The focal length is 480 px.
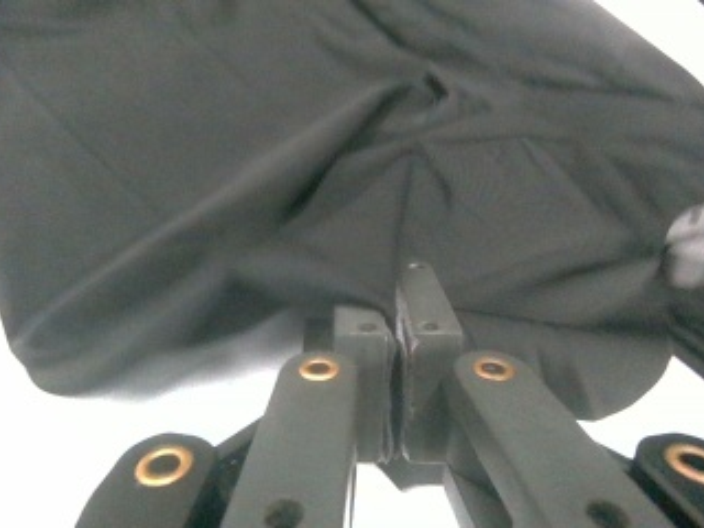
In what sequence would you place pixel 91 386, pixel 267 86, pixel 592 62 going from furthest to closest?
1. pixel 592 62
2. pixel 267 86
3. pixel 91 386

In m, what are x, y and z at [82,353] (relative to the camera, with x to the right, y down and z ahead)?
(-0.068, 0.022, 0.116)

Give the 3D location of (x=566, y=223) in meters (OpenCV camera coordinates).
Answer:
(0.092, -0.018, 0.209)

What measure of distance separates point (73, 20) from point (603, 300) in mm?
242

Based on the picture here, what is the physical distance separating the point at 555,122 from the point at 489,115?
0.054 metres

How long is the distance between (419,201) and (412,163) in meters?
0.018

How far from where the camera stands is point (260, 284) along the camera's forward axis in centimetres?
14.7

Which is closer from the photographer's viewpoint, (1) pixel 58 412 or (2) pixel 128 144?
(1) pixel 58 412

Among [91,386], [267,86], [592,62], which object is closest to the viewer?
[91,386]

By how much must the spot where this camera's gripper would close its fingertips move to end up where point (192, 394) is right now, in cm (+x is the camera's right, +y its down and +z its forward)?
(-4.9, 2.9, 1.7)

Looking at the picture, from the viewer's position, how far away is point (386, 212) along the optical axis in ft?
0.589

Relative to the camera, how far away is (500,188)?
207mm

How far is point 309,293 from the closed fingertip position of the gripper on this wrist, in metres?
0.037

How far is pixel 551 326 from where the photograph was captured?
186mm

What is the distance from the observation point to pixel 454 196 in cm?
19.6

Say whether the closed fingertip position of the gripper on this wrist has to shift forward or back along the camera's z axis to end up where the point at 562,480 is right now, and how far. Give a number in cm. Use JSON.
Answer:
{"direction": "back", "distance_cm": 6.2}

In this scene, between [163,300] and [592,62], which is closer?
[163,300]

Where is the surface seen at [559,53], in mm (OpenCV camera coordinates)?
(128, -130, 298)

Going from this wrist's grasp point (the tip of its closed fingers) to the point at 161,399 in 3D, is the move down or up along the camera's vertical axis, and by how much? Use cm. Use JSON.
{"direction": "down", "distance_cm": 2.9}

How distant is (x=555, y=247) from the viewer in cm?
19.7

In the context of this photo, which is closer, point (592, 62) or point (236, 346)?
point (236, 346)

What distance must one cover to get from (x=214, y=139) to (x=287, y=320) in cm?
8.2

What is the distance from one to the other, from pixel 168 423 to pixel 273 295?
0.047m

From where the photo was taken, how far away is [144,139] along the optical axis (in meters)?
0.173

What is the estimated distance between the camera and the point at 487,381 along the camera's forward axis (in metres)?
0.068

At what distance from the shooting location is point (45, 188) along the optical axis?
153 mm

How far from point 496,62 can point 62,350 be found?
256mm
